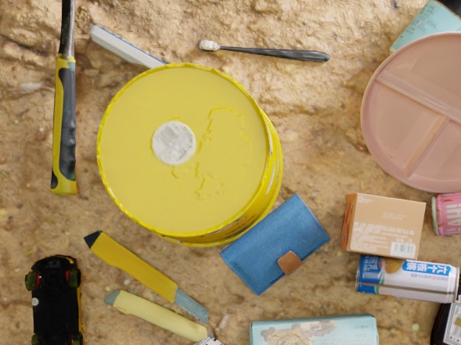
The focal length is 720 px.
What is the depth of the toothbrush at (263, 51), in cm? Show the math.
Opposite edges: (198, 44), (329, 58)
Actual size parallel to the image plane ~ 18.1 cm
Size in pixels = sqrt((329 - 198)**2 + (58 - 44)**2) = 132 px
Depth = focal length * actual size / size in pixels = 720 * 18.1 / 132 = 98.7 cm
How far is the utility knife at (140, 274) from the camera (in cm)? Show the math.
Opposite edges: (87, 235), (208, 320)
Actual size parallel to the image plane ~ 20.5 cm
Size in pixels = sqrt((208 - 87)**2 + (320 - 235)**2) = 148 px
Depth = focal length * actual size / size in pixels = 720 * 20.5 / 148 = 99.7 cm
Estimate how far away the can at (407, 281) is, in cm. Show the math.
Opposite edges: (356, 274), (458, 286)
Actual size parallel to the image plane ~ 14.0 cm
Size in pixels = sqrt((458 - 356)**2 + (286 - 274)**2) = 103 px
Depth = focal length * actual size / size in pixels = 720 * 14.0 / 103 = 97.9 cm
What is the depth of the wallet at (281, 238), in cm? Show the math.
Opposite edges: (237, 276), (314, 215)
Actual size parallel to the image plane ~ 13.2 cm
Size in pixels = sqrt((314 - 237)**2 + (276 - 215)**2) = 98 px
Depth = focal length * actual size / size in pixels = 720 * 13.2 / 98 = 97.0 cm
